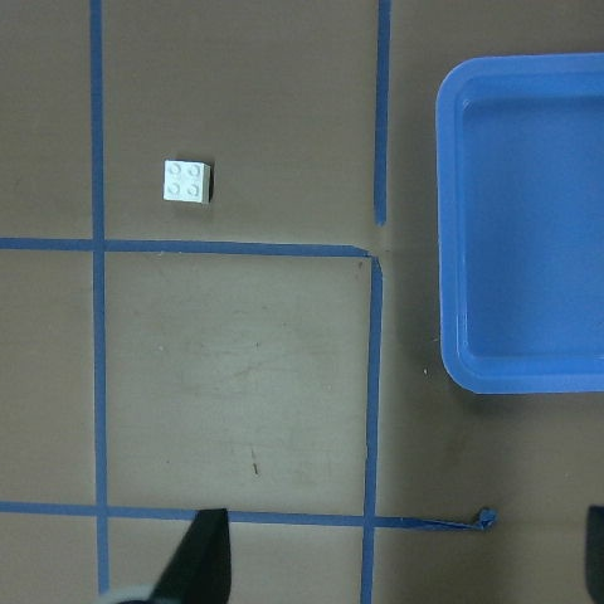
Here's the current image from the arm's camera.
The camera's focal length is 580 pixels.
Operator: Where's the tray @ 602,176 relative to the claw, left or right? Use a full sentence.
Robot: With respect to the fingers, the tray @ 602,176 is located on the right.
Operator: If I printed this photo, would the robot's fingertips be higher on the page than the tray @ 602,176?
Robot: No.
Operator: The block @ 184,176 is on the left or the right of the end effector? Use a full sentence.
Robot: To center on the block @ 184,176, the arm must translate left.
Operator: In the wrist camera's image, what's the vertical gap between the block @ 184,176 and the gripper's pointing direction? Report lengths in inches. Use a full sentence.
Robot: The vertical component of the block @ 184,176's offset from the gripper axis, in the wrist image, is 4.9 inches up.
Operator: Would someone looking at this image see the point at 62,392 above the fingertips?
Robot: Yes.
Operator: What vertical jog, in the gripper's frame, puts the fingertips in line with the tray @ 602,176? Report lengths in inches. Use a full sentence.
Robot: In the end effector frame, the vertical misalignment between the approach axis and the tray @ 602,176 is 5.0 inches up.
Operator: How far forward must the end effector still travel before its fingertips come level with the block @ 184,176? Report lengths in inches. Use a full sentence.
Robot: For the fingertips to be even with the block @ 184,176, the arm must advance 13.1 inches.
